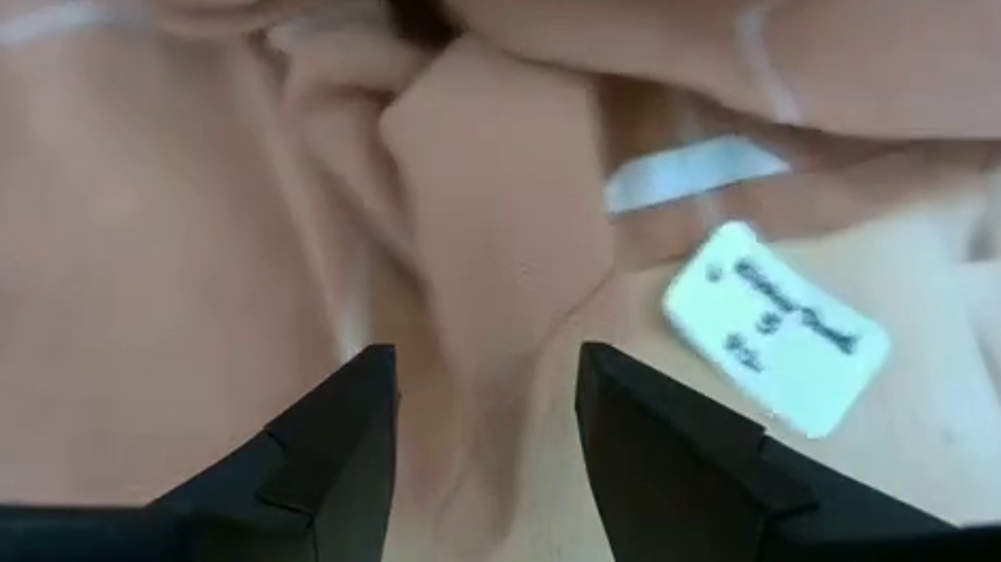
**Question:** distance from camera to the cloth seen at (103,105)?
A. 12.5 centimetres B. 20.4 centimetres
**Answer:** B

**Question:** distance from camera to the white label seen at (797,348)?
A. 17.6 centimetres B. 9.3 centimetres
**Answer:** A

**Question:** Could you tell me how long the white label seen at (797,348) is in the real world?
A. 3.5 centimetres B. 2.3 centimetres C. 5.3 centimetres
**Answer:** C

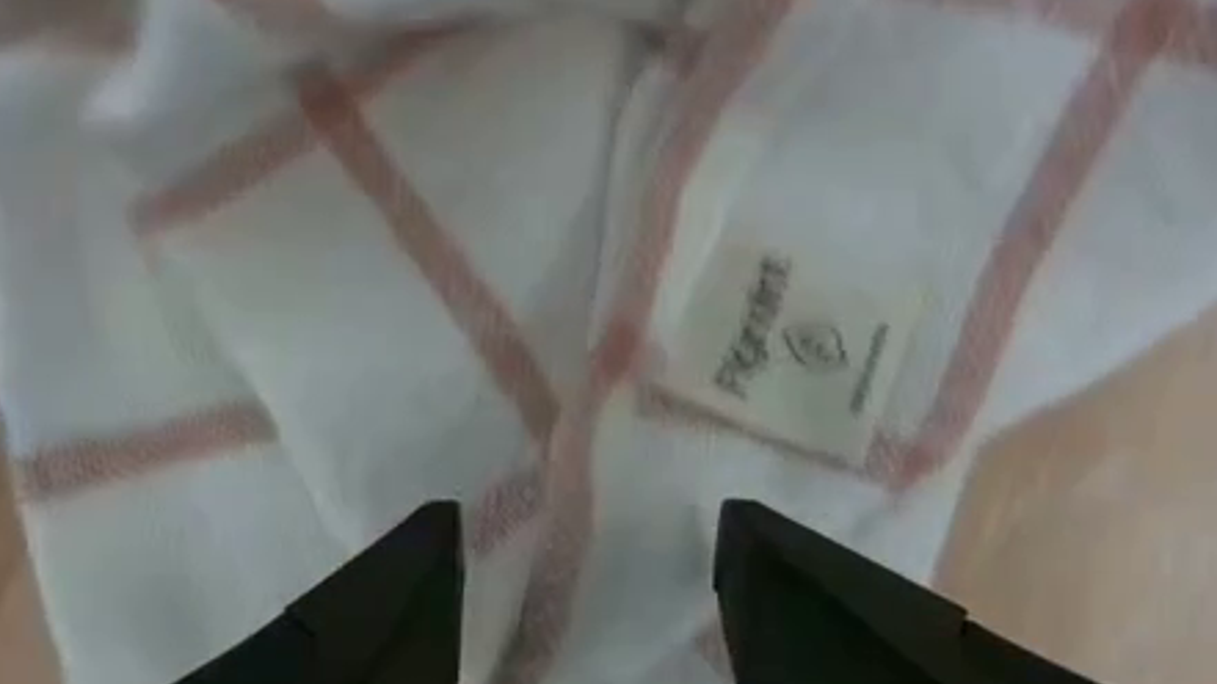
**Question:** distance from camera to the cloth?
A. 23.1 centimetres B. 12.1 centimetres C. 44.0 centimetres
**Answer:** B

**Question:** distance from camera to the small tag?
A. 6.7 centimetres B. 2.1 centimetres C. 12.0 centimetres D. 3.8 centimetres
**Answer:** C

